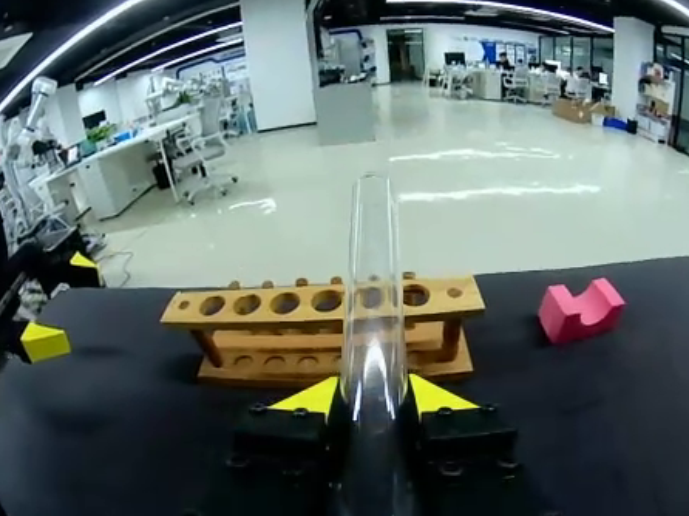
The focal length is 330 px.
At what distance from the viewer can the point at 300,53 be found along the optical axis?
13.373ft

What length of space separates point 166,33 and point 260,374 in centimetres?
658.0

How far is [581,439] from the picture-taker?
0.169 m

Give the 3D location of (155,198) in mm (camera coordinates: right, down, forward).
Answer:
(-2127, -654, 3168)

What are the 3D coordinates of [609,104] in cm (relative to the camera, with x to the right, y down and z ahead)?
(467.9, -286.2, 395.5)

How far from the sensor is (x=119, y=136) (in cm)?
297.5

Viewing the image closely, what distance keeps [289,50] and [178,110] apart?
1.817 metres

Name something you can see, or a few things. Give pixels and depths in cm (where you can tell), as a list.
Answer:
- clear glass test tube (373, 288)
- pink notched block (581, 309): 23.0 cm
- wooden rack (323, 326): 21.1 cm

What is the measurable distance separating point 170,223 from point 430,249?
6.979 ft

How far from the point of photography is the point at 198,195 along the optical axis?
2.957m

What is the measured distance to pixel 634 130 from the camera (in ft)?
12.060

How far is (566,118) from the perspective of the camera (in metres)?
4.347

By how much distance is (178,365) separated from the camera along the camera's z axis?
11.34 inches

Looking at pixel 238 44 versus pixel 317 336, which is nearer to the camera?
pixel 317 336

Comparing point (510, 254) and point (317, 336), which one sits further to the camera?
point (510, 254)

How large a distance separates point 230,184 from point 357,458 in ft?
10.656

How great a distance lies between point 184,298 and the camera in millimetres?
242
